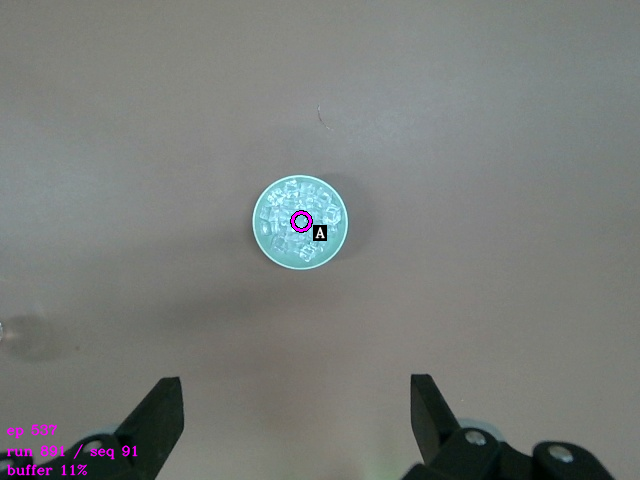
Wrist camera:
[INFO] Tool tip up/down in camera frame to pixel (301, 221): up
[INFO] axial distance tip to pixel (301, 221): 0.410 meters
